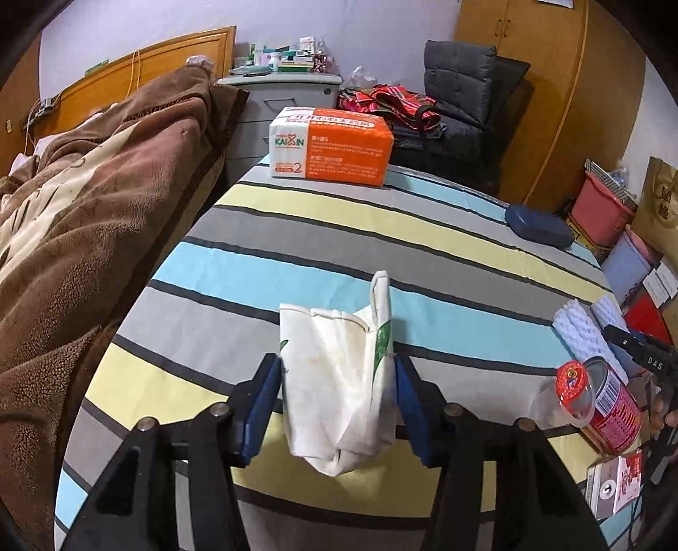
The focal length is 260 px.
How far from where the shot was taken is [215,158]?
0.658m

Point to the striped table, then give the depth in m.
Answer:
[339, 237], 0.208 m

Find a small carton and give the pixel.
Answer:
(615, 483)

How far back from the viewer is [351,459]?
0.085 m

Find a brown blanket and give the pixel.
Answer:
[85, 212]

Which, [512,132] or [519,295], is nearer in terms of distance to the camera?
[519,295]

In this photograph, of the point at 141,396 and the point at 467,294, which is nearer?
the point at 141,396

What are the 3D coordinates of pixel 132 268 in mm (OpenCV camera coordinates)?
(-311, -38, 313)

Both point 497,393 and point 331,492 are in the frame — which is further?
point 497,393

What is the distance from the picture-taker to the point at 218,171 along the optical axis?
0.674 metres

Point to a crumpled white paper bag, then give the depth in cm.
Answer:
[335, 390], 9.8 cm

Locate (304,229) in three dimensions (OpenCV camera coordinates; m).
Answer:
(-0.025, -0.052, 0.210)

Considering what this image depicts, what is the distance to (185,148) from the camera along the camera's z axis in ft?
1.493

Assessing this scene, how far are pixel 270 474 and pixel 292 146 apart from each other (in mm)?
269

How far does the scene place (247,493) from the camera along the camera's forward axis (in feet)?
0.296

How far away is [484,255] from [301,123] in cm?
22.1

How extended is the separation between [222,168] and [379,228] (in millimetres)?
698

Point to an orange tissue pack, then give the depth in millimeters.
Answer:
(331, 148), 235 millimeters

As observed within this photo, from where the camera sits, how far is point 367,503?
9.4 cm

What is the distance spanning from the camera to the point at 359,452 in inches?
3.33

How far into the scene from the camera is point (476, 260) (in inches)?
8.51

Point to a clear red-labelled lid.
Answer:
(568, 394)

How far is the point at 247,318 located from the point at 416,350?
10.4cm
